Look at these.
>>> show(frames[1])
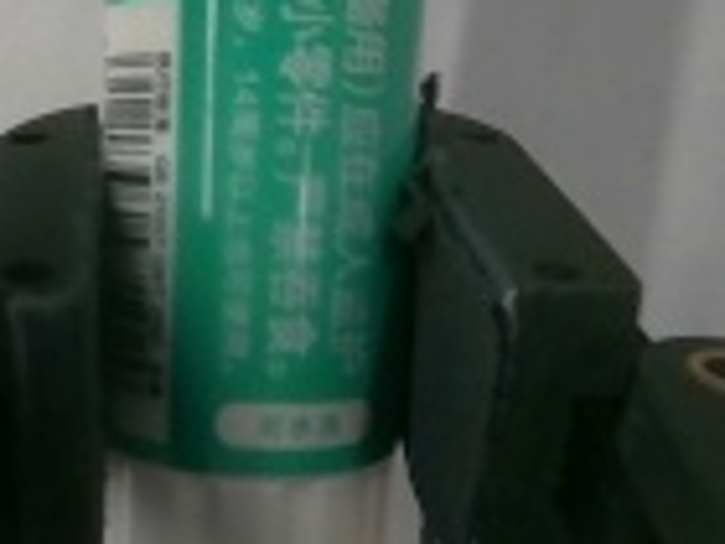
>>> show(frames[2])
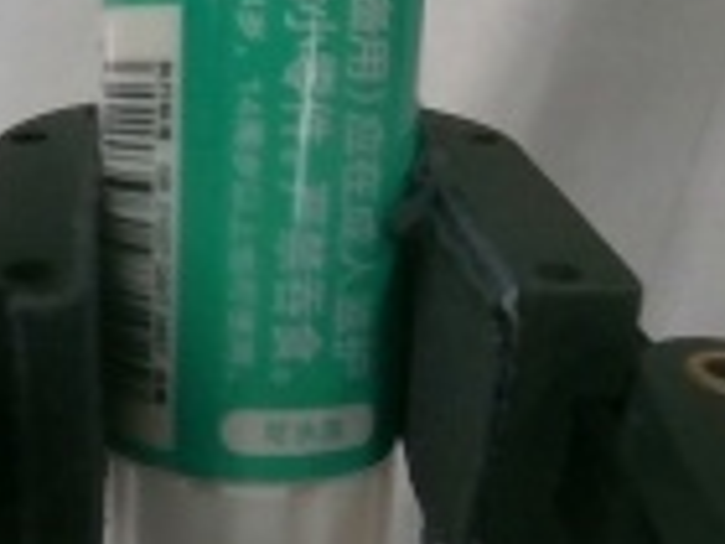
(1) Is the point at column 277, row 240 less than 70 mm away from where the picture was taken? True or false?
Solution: false
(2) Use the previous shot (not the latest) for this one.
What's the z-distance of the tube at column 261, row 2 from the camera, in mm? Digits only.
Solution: 81
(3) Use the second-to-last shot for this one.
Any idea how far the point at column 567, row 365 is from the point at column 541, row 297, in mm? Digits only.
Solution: 6
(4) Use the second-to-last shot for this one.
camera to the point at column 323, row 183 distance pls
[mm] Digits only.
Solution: 84
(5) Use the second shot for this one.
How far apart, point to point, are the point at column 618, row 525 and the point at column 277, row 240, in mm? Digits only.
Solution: 35
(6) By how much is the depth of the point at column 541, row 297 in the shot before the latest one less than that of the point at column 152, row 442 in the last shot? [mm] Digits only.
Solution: 21
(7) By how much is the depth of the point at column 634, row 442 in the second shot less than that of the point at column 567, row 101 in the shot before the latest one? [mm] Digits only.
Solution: 68
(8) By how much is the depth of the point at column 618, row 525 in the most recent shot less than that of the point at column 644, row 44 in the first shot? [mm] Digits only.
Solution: 66
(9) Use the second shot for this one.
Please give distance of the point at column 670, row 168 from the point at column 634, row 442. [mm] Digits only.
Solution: 116
